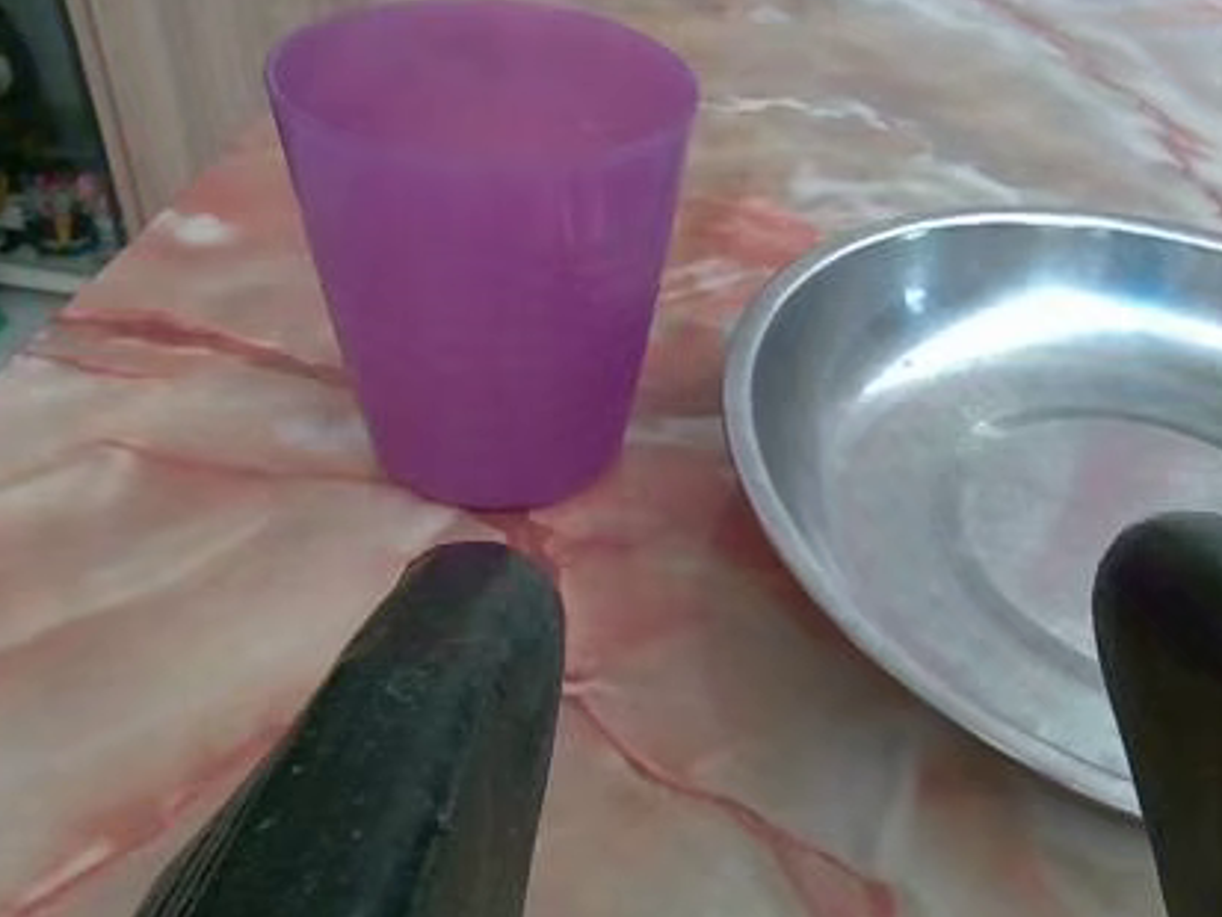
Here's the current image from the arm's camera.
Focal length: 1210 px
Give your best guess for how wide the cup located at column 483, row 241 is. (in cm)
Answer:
The cup located at column 483, row 241: about 6.2 centimetres.
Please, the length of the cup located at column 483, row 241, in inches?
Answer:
It comes to about 3.9 inches.
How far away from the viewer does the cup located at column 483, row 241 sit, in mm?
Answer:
Looks like 197 millimetres.
